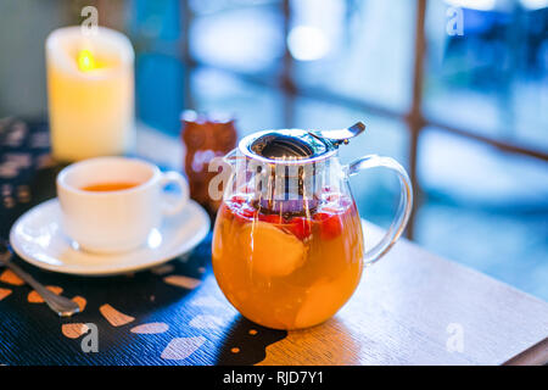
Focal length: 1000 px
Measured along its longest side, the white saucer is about 6.0 in.
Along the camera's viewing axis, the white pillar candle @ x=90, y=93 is 37.5 in out.
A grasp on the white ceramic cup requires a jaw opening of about 3.8 in.
